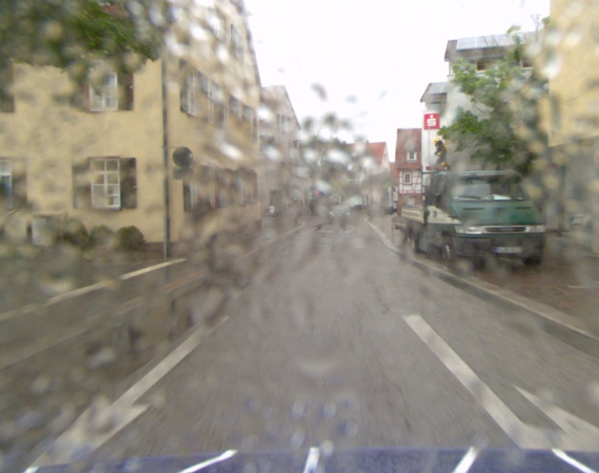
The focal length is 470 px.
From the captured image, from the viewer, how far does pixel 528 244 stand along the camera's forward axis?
9256 millimetres

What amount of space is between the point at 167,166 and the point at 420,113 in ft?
90.2

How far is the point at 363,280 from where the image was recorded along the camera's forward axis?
10168mm

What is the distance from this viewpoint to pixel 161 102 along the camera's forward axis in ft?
44.9

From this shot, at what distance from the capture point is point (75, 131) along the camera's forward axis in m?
14.1

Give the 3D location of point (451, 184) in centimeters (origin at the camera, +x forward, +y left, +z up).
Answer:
(1058, -348, 119)

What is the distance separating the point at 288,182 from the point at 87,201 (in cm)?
3902

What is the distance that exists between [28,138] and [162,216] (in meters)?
4.74

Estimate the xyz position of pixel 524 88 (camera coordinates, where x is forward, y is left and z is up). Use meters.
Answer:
(21.08, -10.36, 6.81)

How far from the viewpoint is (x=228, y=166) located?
19.1 m

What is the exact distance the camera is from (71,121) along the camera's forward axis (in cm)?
1411

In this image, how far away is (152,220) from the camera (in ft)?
46.2

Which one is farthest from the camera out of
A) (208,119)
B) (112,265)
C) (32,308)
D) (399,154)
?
(399,154)

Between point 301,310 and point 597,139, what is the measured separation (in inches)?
393

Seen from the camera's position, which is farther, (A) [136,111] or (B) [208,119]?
(B) [208,119]

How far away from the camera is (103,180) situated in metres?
14.2

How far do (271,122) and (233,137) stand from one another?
37.6 meters

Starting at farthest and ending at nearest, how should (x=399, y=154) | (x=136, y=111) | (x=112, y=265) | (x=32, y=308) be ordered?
(x=399, y=154) → (x=136, y=111) → (x=112, y=265) → (x=32, y=308)

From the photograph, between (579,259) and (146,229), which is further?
(146,229)

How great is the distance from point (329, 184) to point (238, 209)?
39178 millimetres

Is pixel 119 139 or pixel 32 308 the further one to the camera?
pixel 119 139

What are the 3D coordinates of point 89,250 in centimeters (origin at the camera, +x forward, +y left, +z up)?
(1332, 579, -37)

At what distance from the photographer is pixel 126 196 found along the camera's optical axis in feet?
46.1
